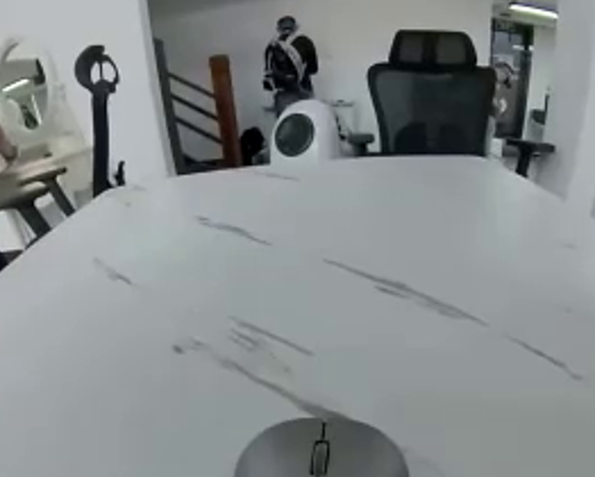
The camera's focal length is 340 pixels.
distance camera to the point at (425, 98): 134.7 cm
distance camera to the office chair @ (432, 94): 133.5 cm
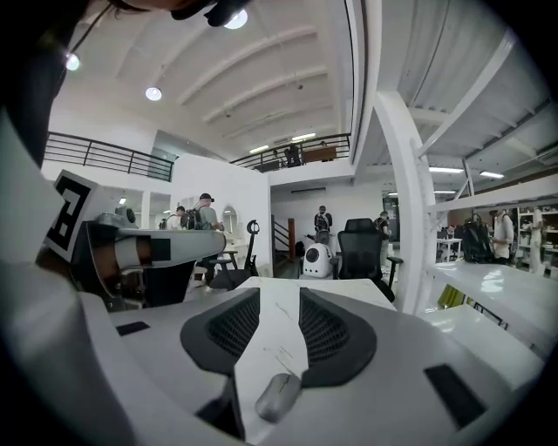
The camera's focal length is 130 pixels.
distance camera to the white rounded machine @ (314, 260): 147.6 cm
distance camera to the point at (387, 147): 207.1 cm
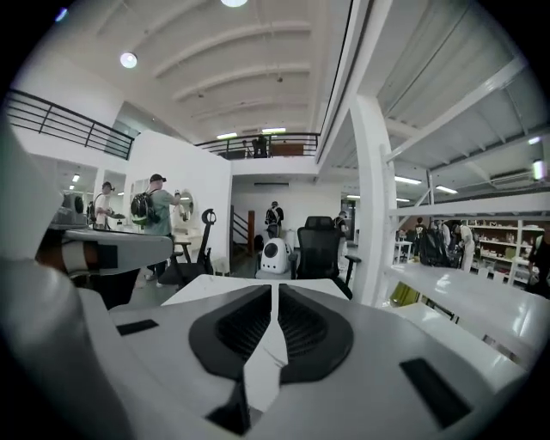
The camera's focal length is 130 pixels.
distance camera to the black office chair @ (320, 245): 144.4 cm
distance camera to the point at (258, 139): 372.3 cm
